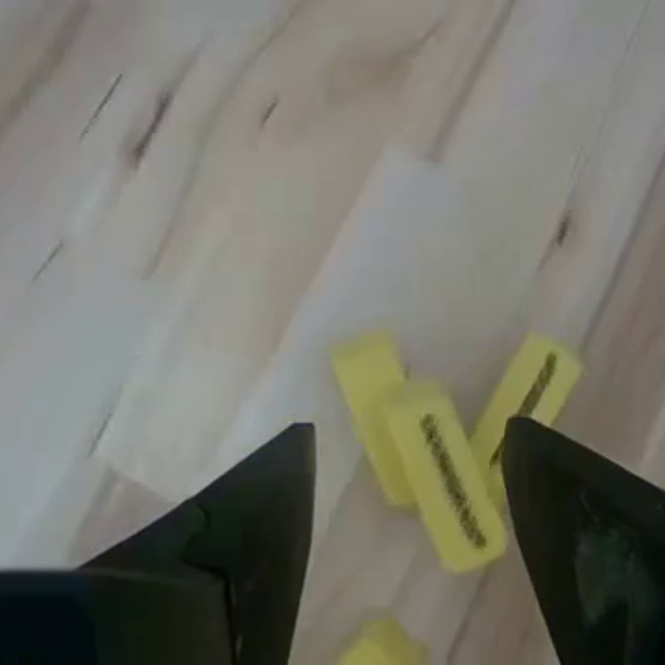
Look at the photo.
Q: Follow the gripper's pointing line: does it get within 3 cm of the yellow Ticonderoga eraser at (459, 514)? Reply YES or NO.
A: NO
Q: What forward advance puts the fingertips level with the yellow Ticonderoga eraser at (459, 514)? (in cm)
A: 5.6
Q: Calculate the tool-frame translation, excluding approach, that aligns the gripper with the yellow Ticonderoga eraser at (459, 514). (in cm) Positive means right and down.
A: (1.9, 5.7)
